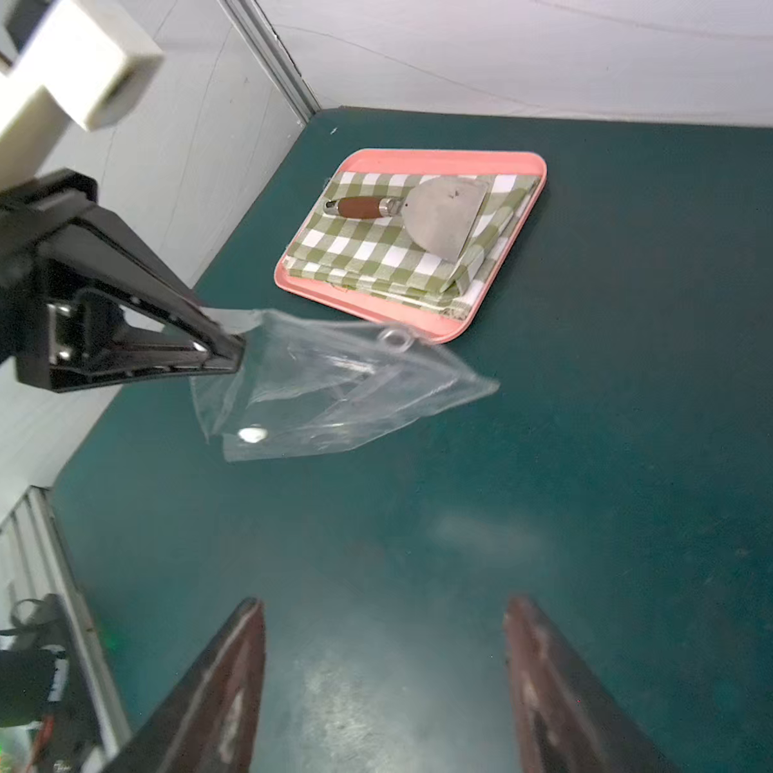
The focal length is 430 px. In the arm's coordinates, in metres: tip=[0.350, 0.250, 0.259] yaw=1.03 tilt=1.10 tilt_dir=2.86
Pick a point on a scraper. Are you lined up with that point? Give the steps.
Scraper: at (442, 214)
Spot straight below the gripper: (547, 664)
Error right in the image ≈ -0.024 m
Error up in the image ≈ 0.389 m
Image right, in the arm's axes = (cos(yaw), sin(yaw)) = (cos(1.03), sin(1.03)) = (0.515, 0.857)
Image up, in the arm's axes = (-sin(yaw), cos(yaw)) = (-0.857, 0.515)
Move = error right * image right + error up * image up = -0.024 * (0.515, 0.857) + 0.389 * (-0.857, 0.515) = (-0.346, 0.180) m
Goal = tip + move = (0.350, 0.250) + (-0.346, 0.180) = (0.004, 0.430) m
Length of the move = sqrt((-0.346)^2 + 0.180^2) = 0.390 m
Lined up (within 0.02 m)? 0.390 >= 0.02, so no
